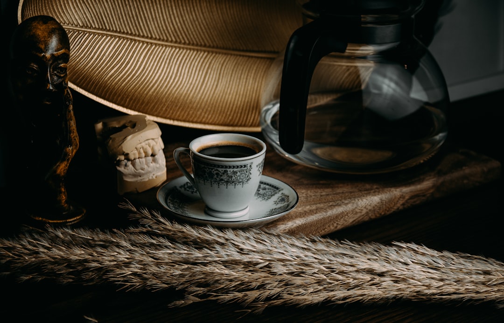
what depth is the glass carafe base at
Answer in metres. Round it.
around 0.79 meters
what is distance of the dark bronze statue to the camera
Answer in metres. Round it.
around 0.66 meters
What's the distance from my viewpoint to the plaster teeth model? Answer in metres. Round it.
around 0.71 meters
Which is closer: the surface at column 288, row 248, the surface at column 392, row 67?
the surface at column 288, row 248
